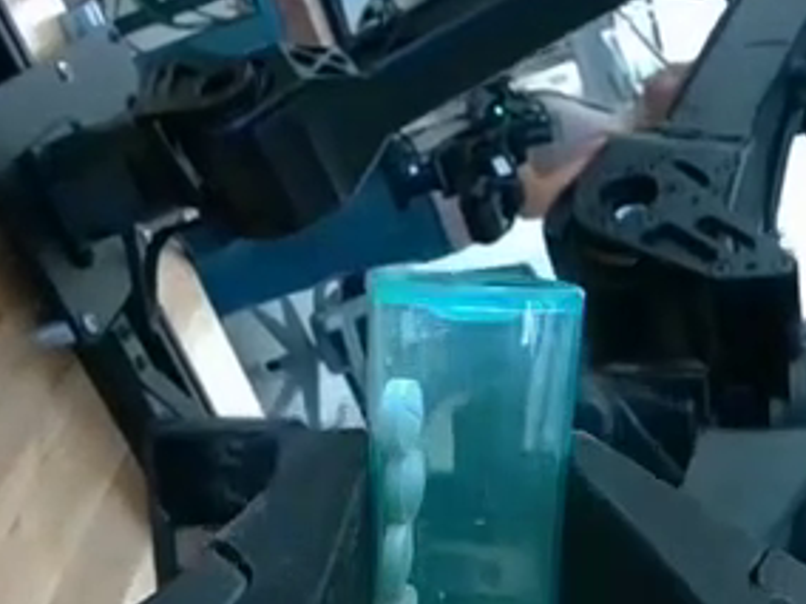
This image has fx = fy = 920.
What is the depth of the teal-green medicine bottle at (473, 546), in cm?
9.3
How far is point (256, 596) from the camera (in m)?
0.066
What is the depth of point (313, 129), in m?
0.419
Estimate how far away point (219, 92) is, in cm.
42.2
